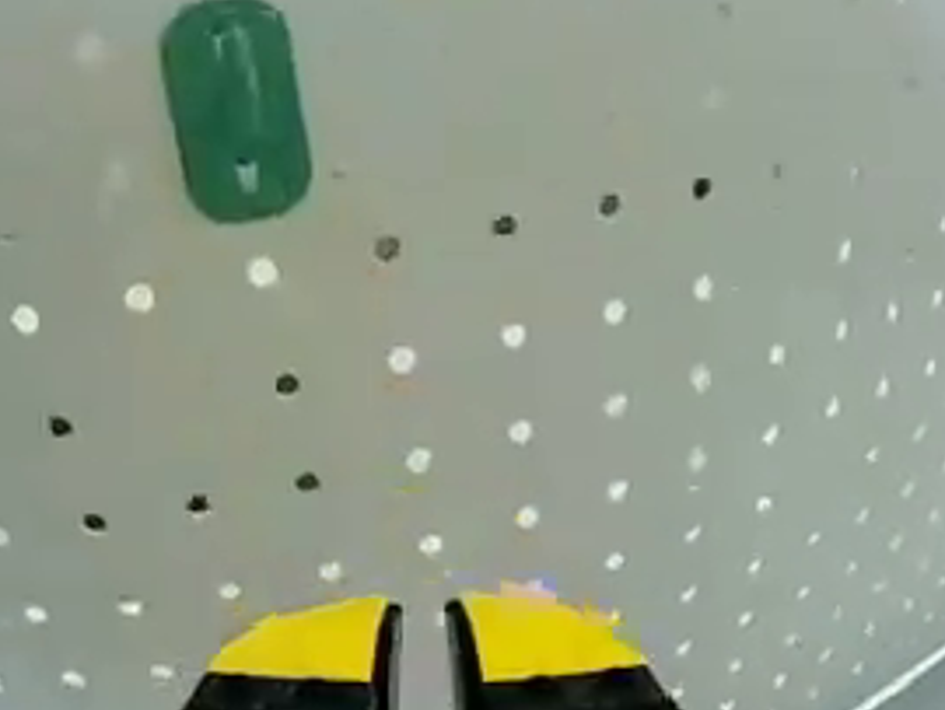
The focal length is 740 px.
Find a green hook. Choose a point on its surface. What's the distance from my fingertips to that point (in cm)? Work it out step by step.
Where the fingertips would meet: at (394, 536), depth ≈ 12.4 cm
Green hook: at (232, 106), depth ≈ 14.1 cm
Ahead = object depth - fingertip depth = 14.1 - 12.4 = 1.7 cm
Right of the fingertips ≈ -3.2 cm
Down from the fingertips ≈ -7.9 cm
Total distance = √(ahead² + right² + down²) = √(1.7² + (-3.2)² + (-7.9)²) = 8.7 cm
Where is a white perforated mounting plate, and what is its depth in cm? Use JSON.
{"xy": [740, 274], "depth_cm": 17.9}
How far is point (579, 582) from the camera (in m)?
0.192
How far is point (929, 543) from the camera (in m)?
0.240
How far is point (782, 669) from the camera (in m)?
0.232
